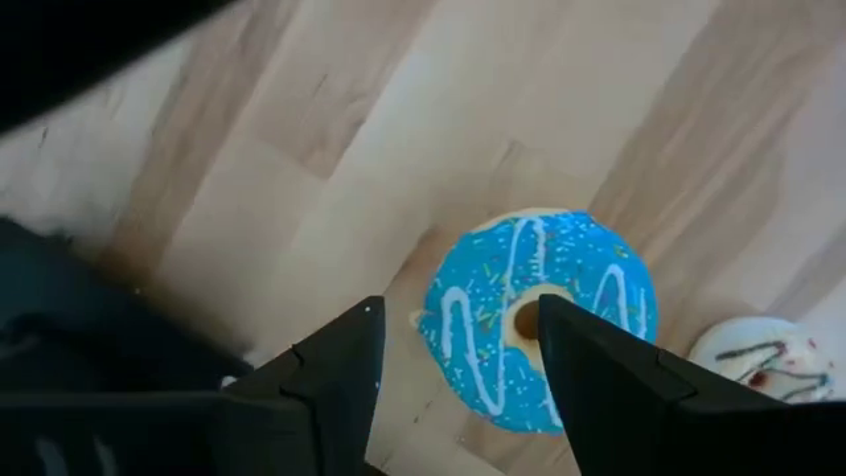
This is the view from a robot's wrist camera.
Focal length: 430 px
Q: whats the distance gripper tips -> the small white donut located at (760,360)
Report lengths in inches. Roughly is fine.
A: 5
